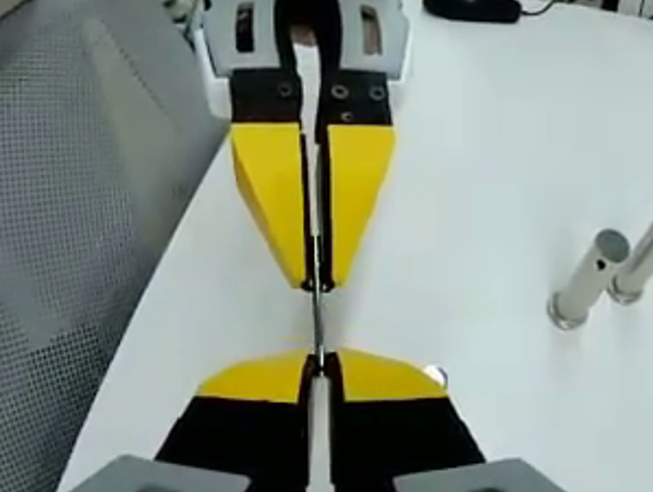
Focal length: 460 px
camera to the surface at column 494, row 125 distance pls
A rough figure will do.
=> I'd estimate 34 cm.
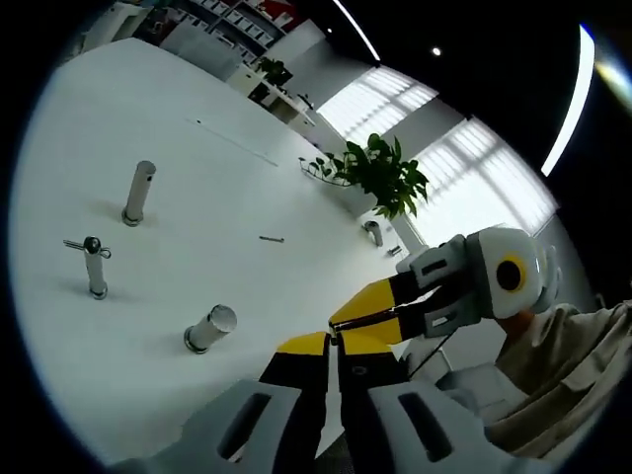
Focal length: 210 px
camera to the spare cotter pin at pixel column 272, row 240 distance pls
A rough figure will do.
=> I'd estimate 32 cm.
